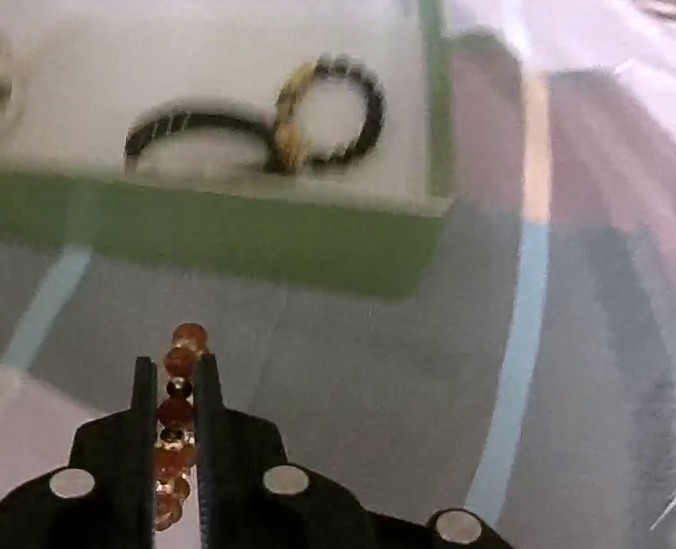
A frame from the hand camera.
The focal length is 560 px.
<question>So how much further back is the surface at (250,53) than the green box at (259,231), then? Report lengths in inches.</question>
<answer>The surface at (250,53) sits 4.0 inches further back.</answer>
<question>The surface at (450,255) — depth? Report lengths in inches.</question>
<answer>Roughly 10.1 inches.</answer>
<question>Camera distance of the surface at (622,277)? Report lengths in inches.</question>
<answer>Its depth is about 9.8 inches.</answer>
